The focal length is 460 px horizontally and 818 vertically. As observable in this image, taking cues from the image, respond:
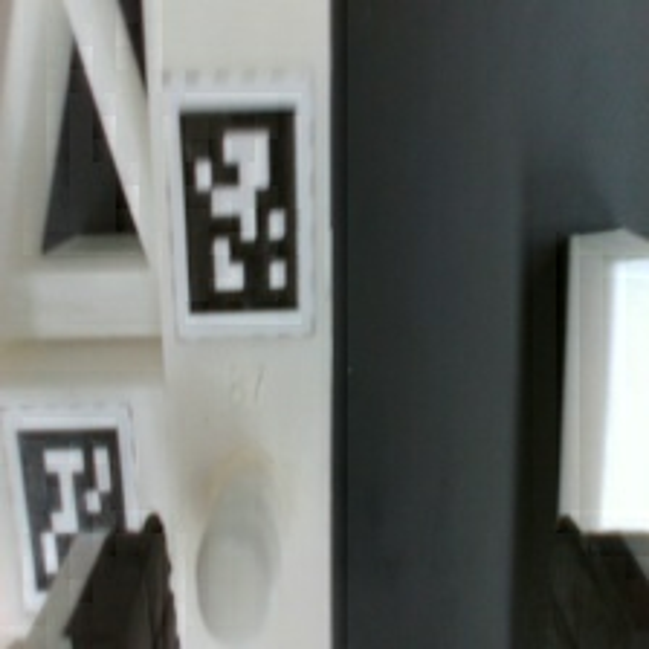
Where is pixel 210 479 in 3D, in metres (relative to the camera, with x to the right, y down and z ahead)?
(-0.023, 0.017, 0.088)

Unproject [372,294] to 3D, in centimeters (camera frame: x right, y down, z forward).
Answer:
(1.7, -0.6, 18.4)

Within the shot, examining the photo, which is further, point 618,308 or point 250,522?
point 618,308

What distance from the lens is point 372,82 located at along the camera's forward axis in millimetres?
173

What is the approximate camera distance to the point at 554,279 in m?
0.18

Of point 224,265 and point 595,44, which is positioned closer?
point 224,265

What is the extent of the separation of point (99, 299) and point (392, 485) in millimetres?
134

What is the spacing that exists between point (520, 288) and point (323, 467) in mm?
125

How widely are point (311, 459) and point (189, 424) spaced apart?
2.3cm

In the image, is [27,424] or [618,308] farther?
[618,308]

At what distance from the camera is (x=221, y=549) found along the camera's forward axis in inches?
2.92

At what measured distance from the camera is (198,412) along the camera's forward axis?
8.6 cm

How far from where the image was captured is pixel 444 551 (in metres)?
0.20

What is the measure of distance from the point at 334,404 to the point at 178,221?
11.8cm

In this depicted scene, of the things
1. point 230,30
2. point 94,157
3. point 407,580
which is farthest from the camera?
point 407,580

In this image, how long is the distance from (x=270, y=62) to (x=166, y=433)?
0.04 metres

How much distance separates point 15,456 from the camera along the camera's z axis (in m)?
0.09

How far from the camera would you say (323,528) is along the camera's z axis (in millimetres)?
89

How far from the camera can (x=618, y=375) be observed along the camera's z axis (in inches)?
6.18

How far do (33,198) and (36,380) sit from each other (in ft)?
0.08

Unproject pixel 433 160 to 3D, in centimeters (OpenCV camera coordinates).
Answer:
(4.0, -3.4, 17.6)

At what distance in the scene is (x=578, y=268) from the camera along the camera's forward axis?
175 mm

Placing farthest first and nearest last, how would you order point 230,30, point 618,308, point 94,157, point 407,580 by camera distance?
point 407,580
point 94,157
point 618,308
point 230,30
